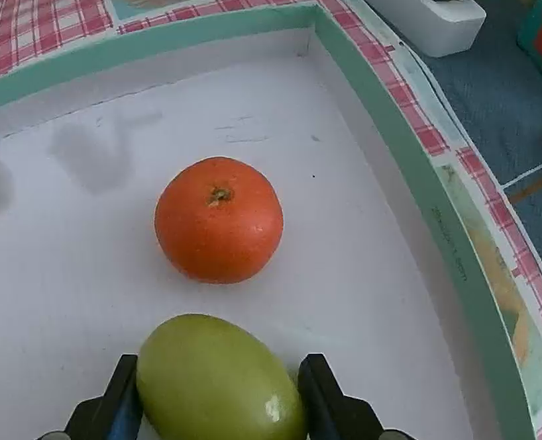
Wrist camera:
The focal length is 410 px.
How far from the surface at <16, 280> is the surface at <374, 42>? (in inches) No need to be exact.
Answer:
8
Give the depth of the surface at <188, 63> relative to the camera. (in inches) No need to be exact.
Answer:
6
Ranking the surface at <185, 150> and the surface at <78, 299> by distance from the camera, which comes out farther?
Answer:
surface at <185, 150>
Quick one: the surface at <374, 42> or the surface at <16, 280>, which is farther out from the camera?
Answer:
surface at <374, 42>
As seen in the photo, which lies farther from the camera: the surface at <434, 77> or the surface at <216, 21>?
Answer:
surface at <434, 77>
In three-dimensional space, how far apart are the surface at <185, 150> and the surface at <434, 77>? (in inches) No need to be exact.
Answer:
5
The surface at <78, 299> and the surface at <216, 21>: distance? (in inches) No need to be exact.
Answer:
5
